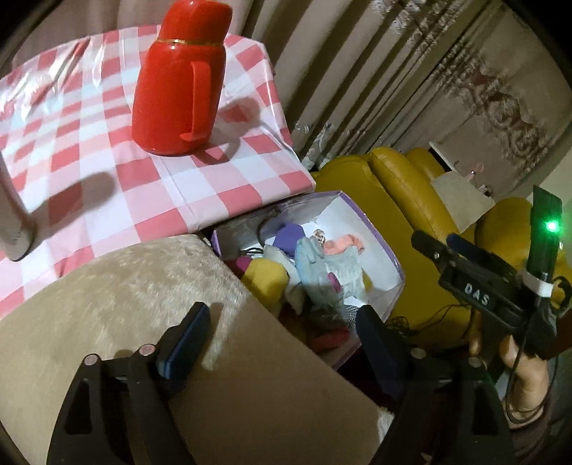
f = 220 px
How long would a straight line from the surface at x=188, y=348 to the surface at x=430, y=218 be? Use centimetres. Reply in plain English. 65.9 centimeters
which one closer to camera, the surface at x=362, y=157 or the surface at x=188, y=348? Reply in plain English. The surface at x=188, y=348.
Along the viewing direction, how far away is the surface at x=232, y=319? Use centimetres. Reply in plain English. Close to 13.2 centimeters.
how far away is the surface at x=213, y=102 from the surface at x=374, y=143
Use centimetres. Reply in plain English. Around 161.6 centimeters, point to point.
